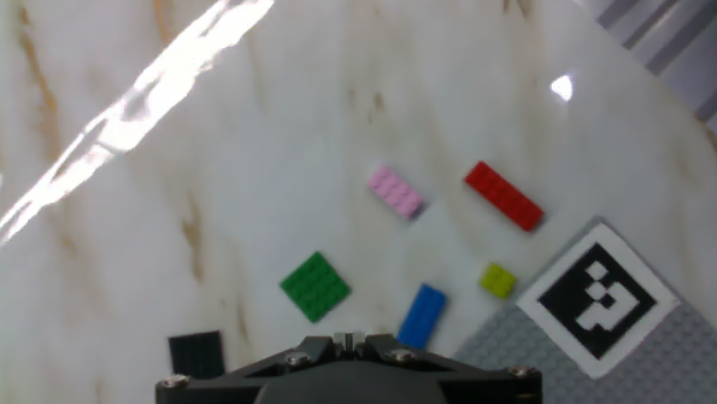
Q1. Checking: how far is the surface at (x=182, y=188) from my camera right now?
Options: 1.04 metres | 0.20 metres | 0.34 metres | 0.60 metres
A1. 0.34 metres

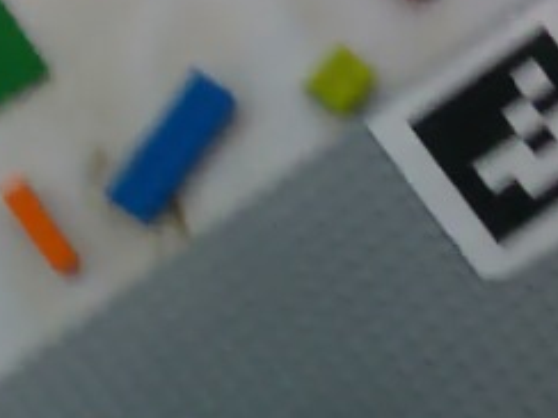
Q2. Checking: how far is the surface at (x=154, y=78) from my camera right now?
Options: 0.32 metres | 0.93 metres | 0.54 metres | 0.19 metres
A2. 0.32 metres

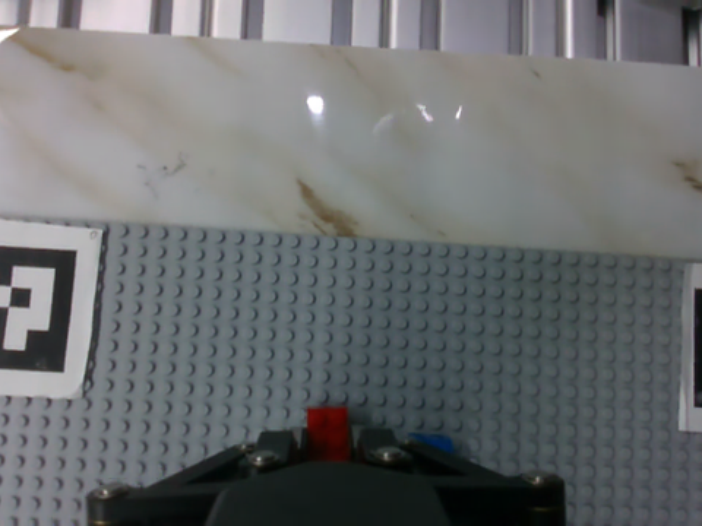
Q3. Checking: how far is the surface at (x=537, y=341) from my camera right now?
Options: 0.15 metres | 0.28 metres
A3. 0.28 metres

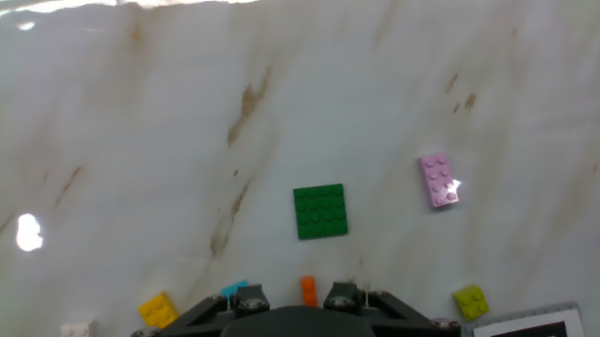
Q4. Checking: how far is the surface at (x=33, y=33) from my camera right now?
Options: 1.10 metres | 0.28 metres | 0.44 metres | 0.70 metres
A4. 0.28 metres

